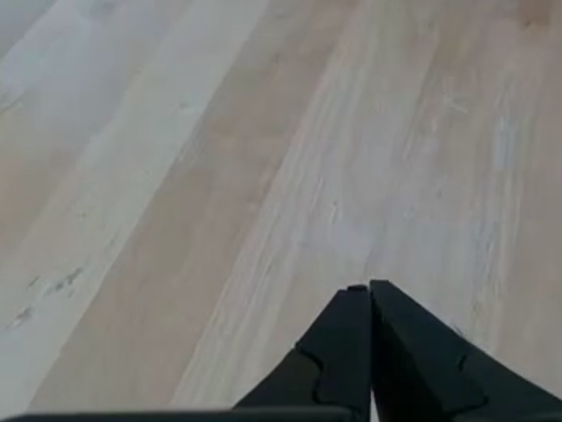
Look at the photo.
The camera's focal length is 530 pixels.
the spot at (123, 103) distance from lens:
0.259 m
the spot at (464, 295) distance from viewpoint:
0.166 m
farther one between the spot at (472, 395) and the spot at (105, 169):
The spot at (105, 169)
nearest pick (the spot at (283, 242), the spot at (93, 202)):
The spot at (283, 242)
